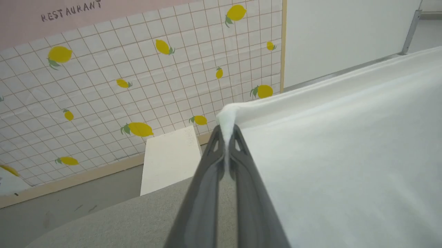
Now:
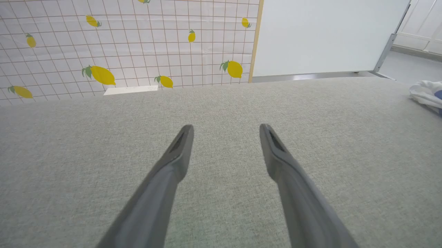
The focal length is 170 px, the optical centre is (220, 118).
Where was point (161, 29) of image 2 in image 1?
[189, 74]
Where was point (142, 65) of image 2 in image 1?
[175, 111]
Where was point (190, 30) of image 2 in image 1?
[217, 67]
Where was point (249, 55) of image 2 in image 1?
[278, 75]
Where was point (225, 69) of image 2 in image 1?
[255, 94]
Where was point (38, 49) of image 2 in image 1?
[76, 120]
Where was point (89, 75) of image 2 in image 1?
[128, 132]
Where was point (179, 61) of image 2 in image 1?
[210, 98]
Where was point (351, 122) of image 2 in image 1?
out of view
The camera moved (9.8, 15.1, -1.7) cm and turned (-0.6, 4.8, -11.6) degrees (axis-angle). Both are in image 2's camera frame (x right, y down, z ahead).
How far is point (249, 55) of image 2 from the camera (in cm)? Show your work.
Same point in image 1: (278, 75)
Lens distortion: small
Corrected for the turn = (278, 75) rotated by (0.6, -4.8, 11.6) degrees = (270, 85)
Shift in y = 85 - 55 = 30 px
Pixels from centre = 85 - 118 = -33 px
Depth = (focal length * move down - pixels from centre * move ahead) / shift = (170 * 15.1 - (-33) * (-1.7)) / 30 = (2567 - 56.1) / 30 = 2510.9 / 30 = 83.7 cm
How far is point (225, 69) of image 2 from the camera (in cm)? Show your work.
Same point in image 1: (255, 94)
Lens distortion: small
Corrected for the turn = (255, 94) rotated by (0.6, -4.8, 11.6) degrees = (245, 99)
Shift in y = 99 - 69 = 30 px
Pixels from centre = 99 - 118 = -19 px
Depth = (focal length * move down - pixels from centre * move ahead) / shift = (170 * 15.1 - (-19) * (-1.7)) / 30 = (2567 - 32.3) / 30 = 2534.7 / 30 = 84.5 cm
